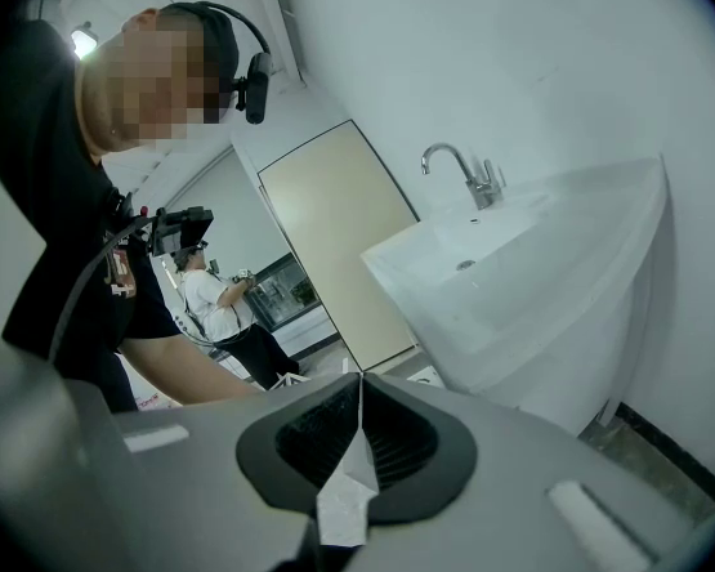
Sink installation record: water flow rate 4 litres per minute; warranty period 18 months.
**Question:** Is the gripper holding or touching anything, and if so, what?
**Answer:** The gripper does not appear to be holding any clearly identifiable object.

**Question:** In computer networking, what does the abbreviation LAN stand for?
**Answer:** Local area network

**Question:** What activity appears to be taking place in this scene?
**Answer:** People wearing equipment appear to be recording footage with hand-held devices, although no specific task is evident.

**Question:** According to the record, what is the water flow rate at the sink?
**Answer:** The water flow rate at the sink is 4 litres per minute.

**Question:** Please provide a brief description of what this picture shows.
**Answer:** The picture is a tilted wide-angle view from a gripper, showing a white sink with a curved tap, a pale door panel, a nearby person in dark clothing with a head-mounted device, and another person in a white top in the background.

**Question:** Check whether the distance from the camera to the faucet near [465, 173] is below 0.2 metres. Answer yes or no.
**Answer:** no

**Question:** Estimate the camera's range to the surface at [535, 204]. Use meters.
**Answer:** 0.33

